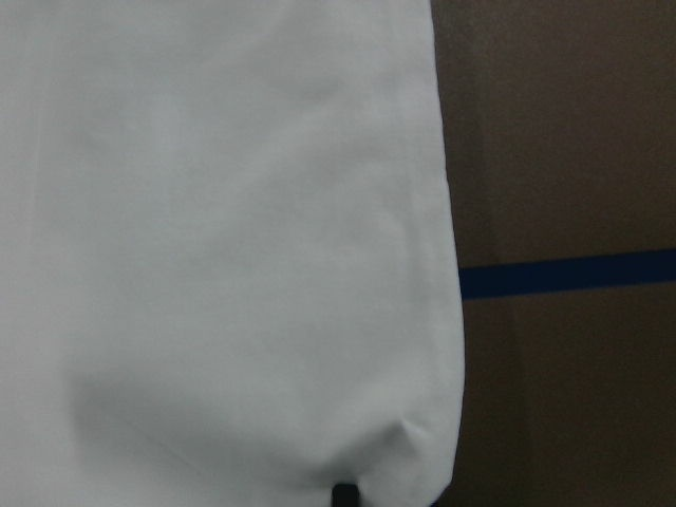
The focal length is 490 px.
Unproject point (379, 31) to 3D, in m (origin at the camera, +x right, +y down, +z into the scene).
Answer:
(0.012, -0.068, 0.151)

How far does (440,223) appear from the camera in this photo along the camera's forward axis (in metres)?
0.15

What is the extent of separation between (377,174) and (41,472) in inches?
5.69

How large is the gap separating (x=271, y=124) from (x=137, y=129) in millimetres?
45

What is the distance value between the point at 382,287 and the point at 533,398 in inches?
2.29

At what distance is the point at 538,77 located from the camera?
15.3 cm

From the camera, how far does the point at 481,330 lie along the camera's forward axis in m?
0.15

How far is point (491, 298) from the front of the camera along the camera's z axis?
0.15m

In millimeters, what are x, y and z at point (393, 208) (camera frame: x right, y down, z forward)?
(17, -13, 151)

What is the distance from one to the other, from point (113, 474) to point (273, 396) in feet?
0.20

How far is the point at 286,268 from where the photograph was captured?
152 millimetres

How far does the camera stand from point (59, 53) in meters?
0.16

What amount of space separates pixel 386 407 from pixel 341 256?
4.7cm

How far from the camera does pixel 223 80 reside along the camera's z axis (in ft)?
0.51

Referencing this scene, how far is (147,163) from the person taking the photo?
0.518 feet

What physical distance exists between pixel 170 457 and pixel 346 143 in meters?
0.11

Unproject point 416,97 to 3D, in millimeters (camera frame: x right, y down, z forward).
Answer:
(24, -48, 152)

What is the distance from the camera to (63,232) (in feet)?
0.53
